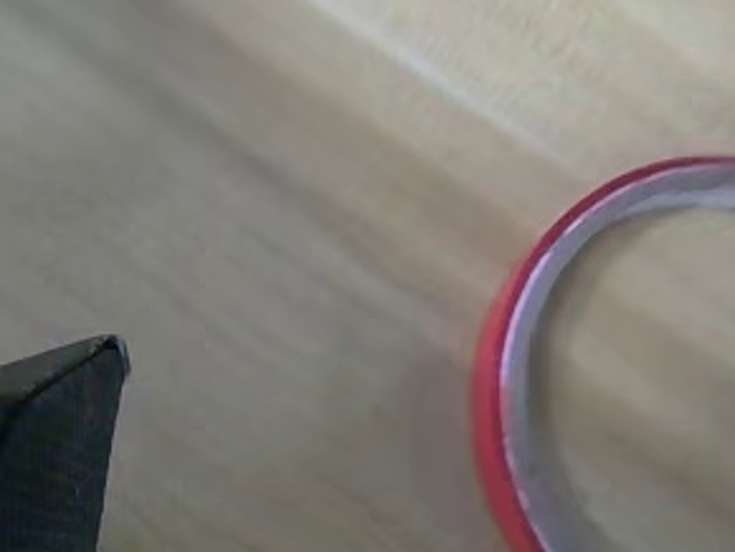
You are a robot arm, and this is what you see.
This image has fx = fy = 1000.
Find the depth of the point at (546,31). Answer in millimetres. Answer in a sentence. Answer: The depth of the point at (546,31) is 182 mm.
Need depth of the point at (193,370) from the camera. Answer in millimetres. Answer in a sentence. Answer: Looking through the camera, the point at (193,370) is about 157 mm away.
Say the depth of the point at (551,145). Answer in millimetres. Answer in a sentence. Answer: The camera's distance to the point at (551,145) comes out to 176 mm.
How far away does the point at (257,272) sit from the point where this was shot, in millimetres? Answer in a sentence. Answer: The point at (257,272) is at a depth of 163 mm.
